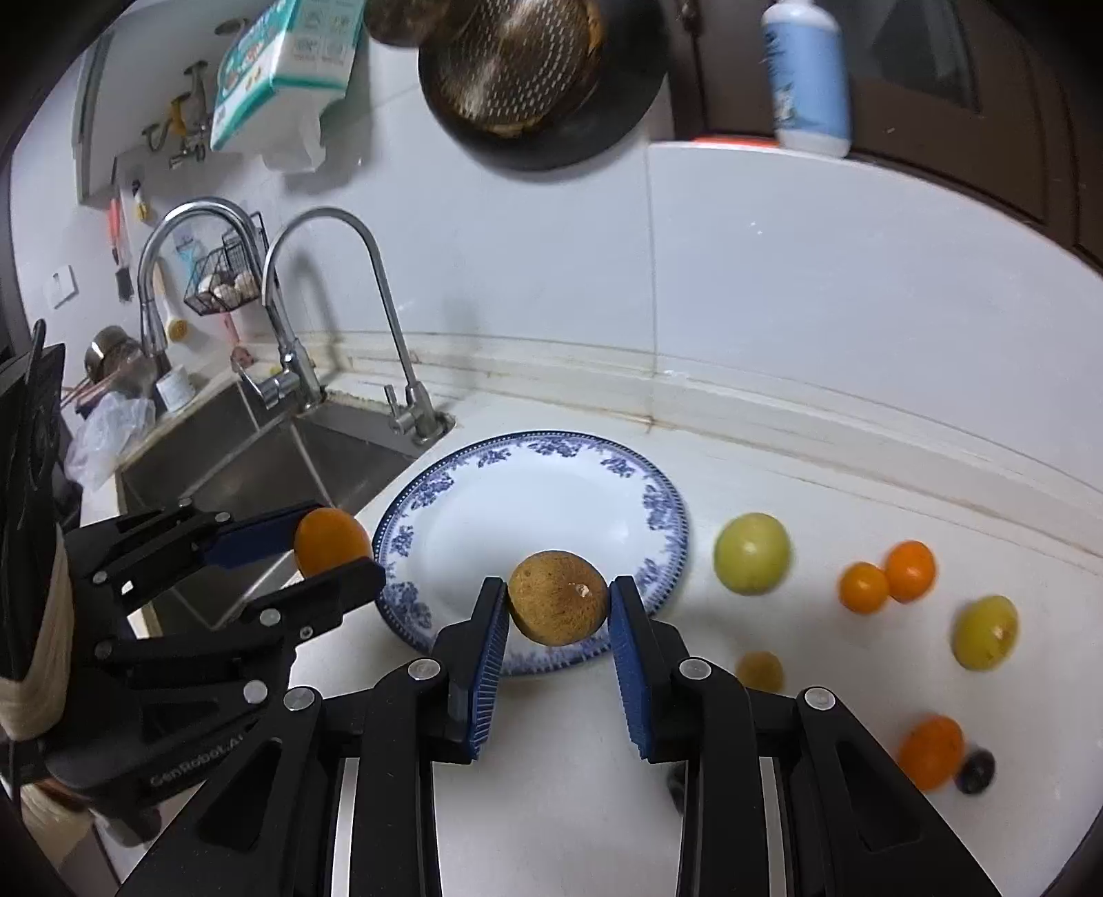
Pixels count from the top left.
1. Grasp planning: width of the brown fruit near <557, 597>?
Somewhere near 1.0 in.
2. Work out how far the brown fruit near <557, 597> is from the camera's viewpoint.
Estimated at 4.2 in.
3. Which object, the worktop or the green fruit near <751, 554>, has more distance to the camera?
It's the worktop.
